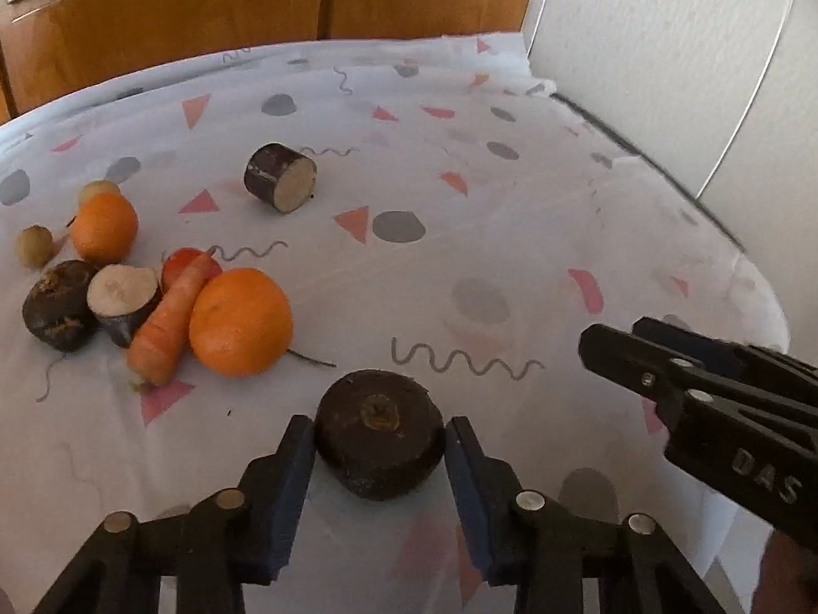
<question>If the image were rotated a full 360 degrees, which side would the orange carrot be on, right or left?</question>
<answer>left</answer>
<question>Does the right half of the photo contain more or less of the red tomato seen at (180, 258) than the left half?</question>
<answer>less</answer>
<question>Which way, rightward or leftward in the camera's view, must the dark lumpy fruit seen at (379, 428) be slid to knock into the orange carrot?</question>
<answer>leftward</answer>
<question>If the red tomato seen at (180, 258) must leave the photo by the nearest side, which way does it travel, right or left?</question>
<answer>left</answer>
